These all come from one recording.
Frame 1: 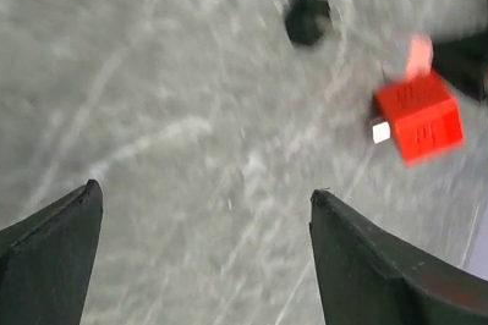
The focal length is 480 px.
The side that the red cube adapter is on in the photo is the right.
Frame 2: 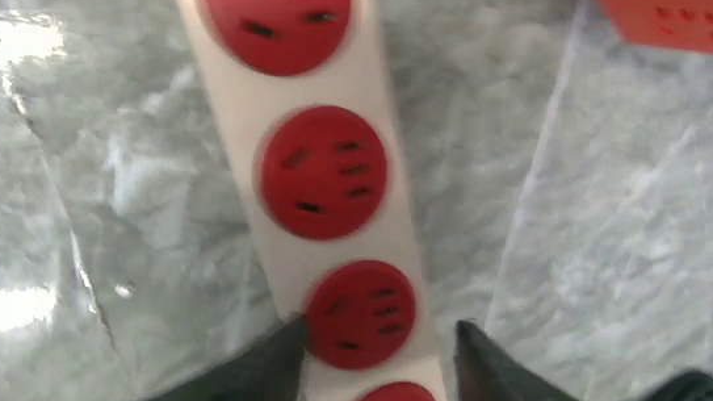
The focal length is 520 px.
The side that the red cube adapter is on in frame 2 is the right.
